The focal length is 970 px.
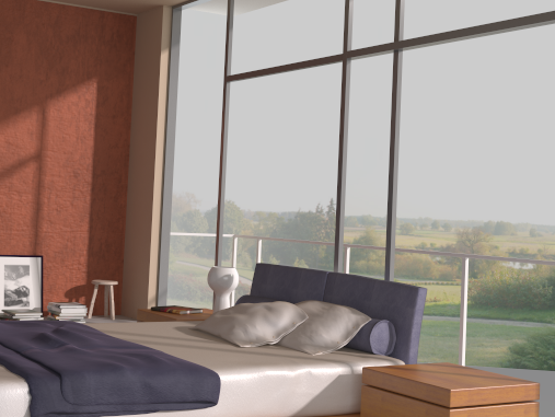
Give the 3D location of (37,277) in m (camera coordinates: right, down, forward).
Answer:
(-2.16, 0.62, 8.76)

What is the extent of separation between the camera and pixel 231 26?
804cm

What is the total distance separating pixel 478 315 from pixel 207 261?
23.6 feet

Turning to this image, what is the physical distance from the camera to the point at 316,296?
236 inches

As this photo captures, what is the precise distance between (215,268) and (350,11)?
2.01 meters

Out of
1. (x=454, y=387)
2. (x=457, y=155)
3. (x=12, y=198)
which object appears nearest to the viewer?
(x=454, y=387)

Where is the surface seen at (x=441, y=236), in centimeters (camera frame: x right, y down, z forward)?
(424, 73, 2520)

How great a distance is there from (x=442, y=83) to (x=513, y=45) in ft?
6.76

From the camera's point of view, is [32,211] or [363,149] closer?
[32,211]

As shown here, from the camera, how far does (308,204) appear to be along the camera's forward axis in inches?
1008

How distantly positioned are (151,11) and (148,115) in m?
0.98

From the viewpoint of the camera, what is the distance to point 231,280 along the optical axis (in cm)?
676

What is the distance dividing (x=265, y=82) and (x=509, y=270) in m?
8.01

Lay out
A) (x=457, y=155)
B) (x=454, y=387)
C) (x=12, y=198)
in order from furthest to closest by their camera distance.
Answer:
(x=457, y=155)
(x=12, y=198)
(x=454, y=387)

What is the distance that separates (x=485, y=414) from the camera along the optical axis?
14.4 feet

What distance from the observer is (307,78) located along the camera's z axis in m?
25.6

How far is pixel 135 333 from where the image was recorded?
18.5 ft

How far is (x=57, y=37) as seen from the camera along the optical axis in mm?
8855

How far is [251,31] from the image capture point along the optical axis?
2584cm

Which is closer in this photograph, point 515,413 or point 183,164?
point 515,413

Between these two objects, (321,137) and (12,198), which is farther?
(321,137)

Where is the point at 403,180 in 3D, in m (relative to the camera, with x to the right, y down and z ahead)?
(3.28, -0.75, 25.32)

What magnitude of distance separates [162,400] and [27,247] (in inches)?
190
